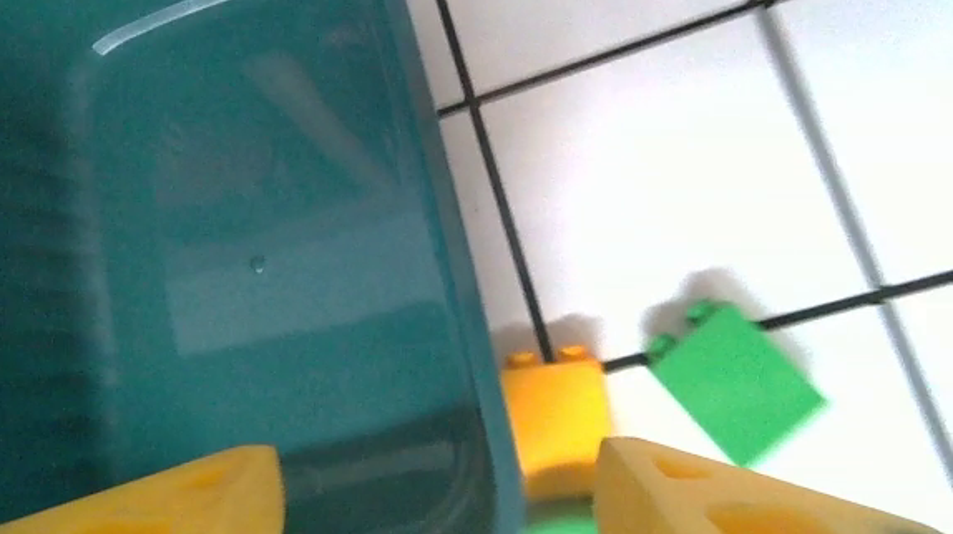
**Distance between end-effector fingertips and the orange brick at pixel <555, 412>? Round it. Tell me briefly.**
The gap is 4 inches.

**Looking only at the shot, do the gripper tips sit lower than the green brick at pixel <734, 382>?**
Yes.

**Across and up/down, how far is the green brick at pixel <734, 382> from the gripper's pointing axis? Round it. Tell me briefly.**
Move 3 inches to the right and 2 inches down.

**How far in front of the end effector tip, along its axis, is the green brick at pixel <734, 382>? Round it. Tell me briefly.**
Roughly 3 inches.

